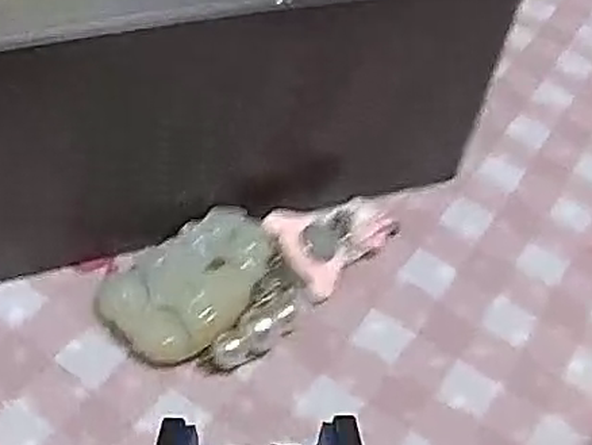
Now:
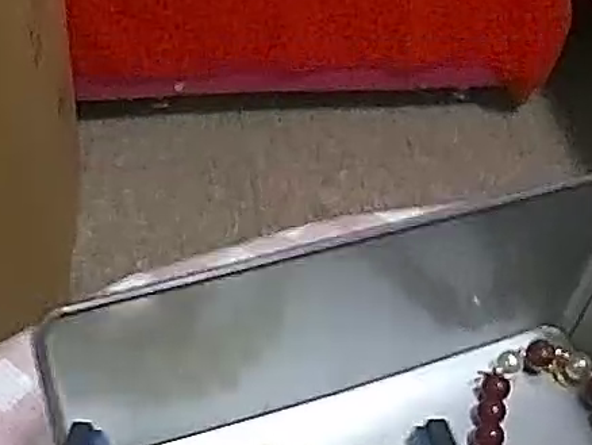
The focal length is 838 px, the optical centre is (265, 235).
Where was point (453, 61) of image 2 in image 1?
out of view
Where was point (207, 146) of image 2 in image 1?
hidden
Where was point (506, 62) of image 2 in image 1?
hidden
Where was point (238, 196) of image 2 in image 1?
hidden
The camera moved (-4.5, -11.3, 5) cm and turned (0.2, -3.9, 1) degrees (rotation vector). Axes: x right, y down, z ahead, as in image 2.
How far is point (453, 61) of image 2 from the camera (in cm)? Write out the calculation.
Match in image 1: out of view, so can't triangulate
Depth: about 129.0 cm
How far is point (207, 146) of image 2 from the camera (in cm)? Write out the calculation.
Match in image 1: hidden, so can't triangulate
Depth: about 130.4 cm
